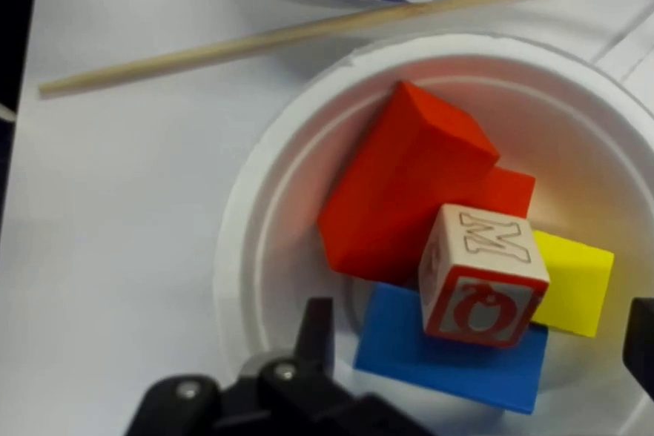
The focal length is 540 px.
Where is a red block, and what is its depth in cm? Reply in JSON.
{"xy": [405, 196], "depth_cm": 17.1}
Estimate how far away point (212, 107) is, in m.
0.220
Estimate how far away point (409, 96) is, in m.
0.168
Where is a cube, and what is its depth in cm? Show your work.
Location: (483, 278)
Edge pixels: (470, 343), (496, 213)
Apparent span = √((496 − 470)² + (343 − 213)²) = 133 px
True span ≈ 4.2 cm
Depth = focal length × true span ÷ apparent span = 540 × 4.2 ÷ 133 = 17.1 cm
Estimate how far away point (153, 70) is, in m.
0.219
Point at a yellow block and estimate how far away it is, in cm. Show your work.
Location: (575, 284)
Edge pixels: (553, 328), (575, 241)
Apparent span = √((575 − 553)² + (328 − 241)²) = 90 px
True span ≈ 3.2 cm
Depth = focal length × true span ÷ apparent span = 540 × 3.2 ÷ 90 = 19.2 cm
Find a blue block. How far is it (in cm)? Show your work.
Location: (450, 366)
Edge pixels: (363, 324), (541, 372)
Apparent span = √((541 − 363)² + (372 − 324)²) = 184 px
True span ≈ 6.3 cm
Depth = focal length × true span ÷ apparent span = 540 × 6.3 ÷ 184 = 18.5 cm
